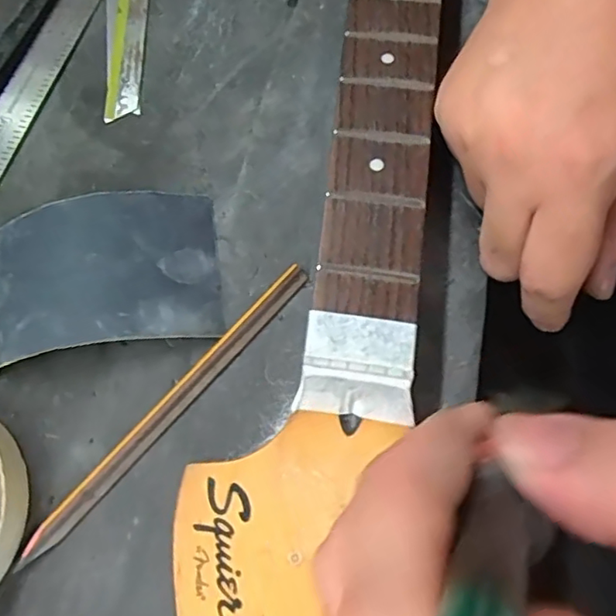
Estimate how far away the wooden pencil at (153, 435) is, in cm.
22.8
